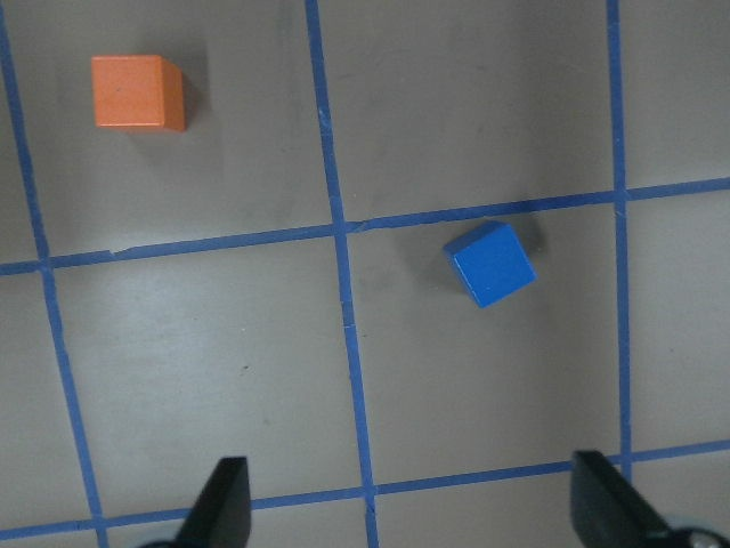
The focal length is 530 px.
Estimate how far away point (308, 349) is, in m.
0.457
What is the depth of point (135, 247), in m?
0.437
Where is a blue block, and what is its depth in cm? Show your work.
Pixel: (487, 257)
Opposite edges: (473, 231), (508, 295)
Span in the image = √((508 − 473)² + (295 − 231)²) = 73 px
True span ≈ 5.7 cm
Distance = focal length × true span ÷ span in the image = 530 × 5.7 ÷ 73 = 41.4 cm
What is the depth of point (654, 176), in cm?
44.4
